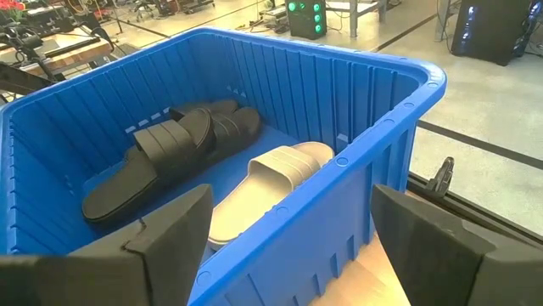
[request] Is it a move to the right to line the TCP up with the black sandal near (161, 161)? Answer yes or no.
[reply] No.
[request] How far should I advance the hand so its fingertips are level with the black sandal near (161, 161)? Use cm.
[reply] 32.6
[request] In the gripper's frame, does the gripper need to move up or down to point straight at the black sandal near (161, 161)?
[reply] down
